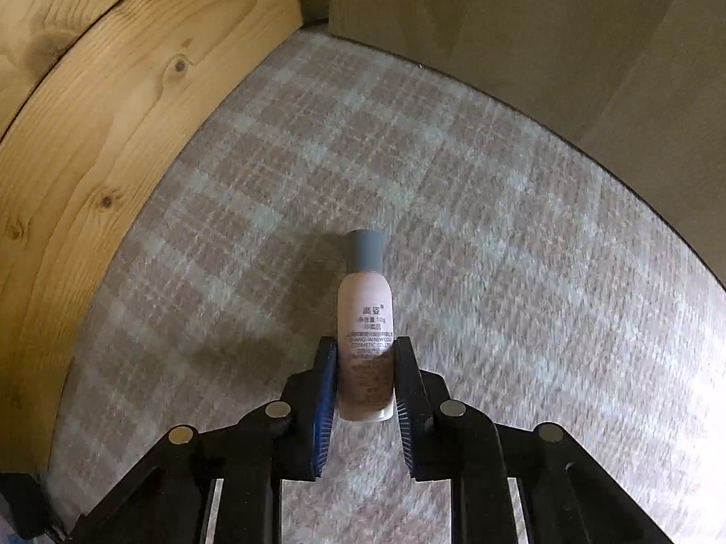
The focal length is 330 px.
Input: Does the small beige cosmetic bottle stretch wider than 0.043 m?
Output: No.
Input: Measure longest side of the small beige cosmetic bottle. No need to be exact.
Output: 0.07 m.
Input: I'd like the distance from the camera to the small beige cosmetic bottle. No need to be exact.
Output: 0.11 m.
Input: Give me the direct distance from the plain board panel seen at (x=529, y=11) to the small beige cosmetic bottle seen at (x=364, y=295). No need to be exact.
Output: 0.14 m.
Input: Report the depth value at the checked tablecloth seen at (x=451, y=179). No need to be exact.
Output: 0.13 m.
